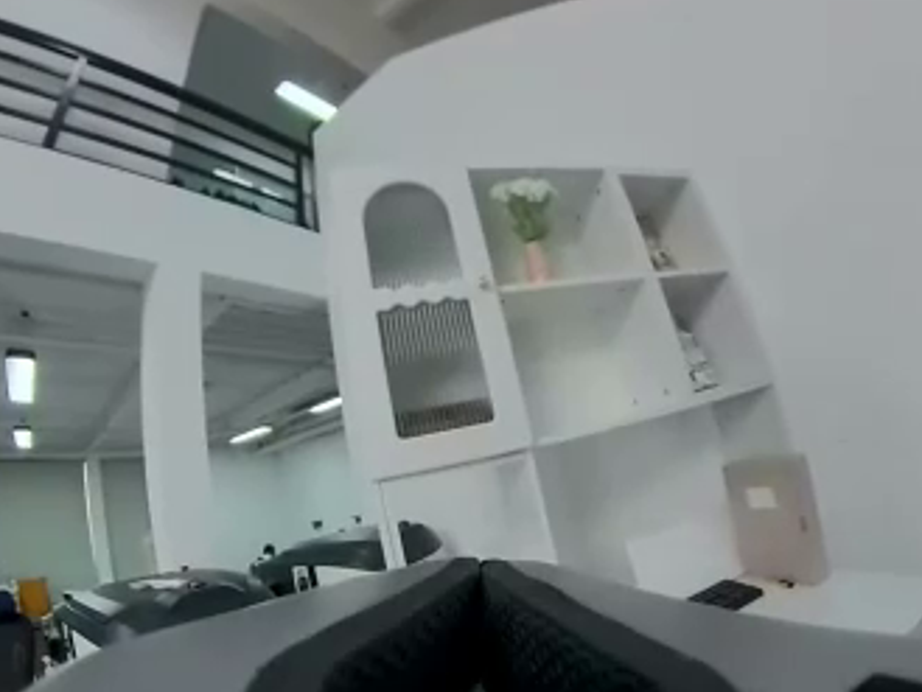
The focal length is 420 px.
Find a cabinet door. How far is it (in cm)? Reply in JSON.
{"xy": [435, 368], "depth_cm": 77.5}
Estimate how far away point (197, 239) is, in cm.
183.9
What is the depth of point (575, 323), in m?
1.145
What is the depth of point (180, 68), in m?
2.240
